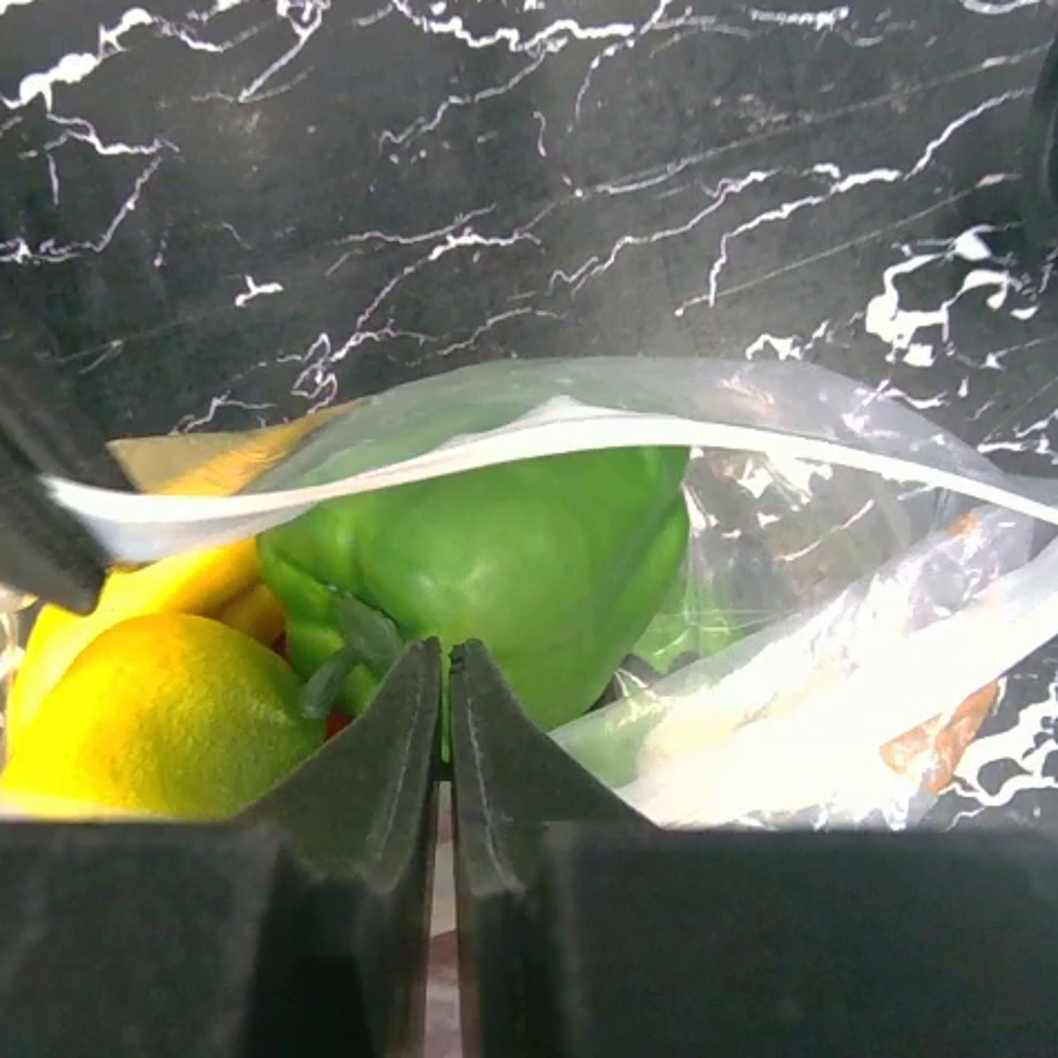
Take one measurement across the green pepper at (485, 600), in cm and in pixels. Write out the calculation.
True size: about 8.4 cm
Opposite edges: (288, 627), (677, 575)
Size in the image = sqrt((677 - 288)^2 + (627 - 575)^2) = 392 px
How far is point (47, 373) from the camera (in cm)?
10.3
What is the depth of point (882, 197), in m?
0.281
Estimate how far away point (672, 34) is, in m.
0.290
